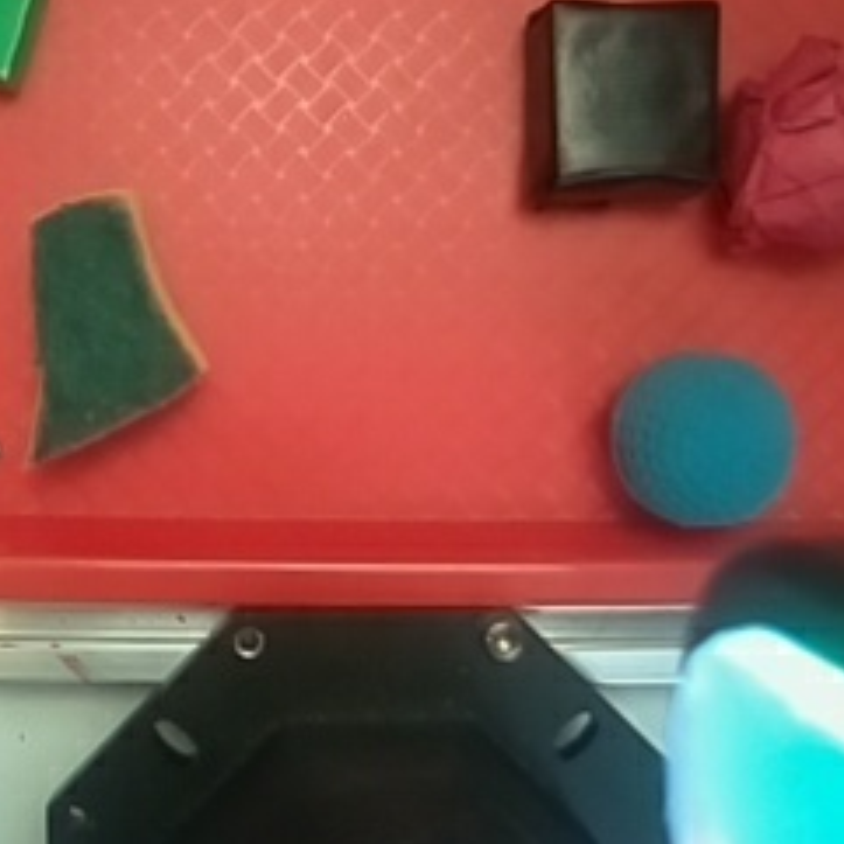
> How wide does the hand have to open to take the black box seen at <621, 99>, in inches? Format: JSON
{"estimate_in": 1.9}
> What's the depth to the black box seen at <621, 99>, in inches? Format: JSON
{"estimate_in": 11.3}
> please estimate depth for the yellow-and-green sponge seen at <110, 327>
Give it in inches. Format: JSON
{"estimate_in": 10.5}
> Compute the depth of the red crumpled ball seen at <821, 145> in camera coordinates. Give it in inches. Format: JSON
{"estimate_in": 11.0}
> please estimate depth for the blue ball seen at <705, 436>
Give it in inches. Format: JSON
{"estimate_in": 11.1}
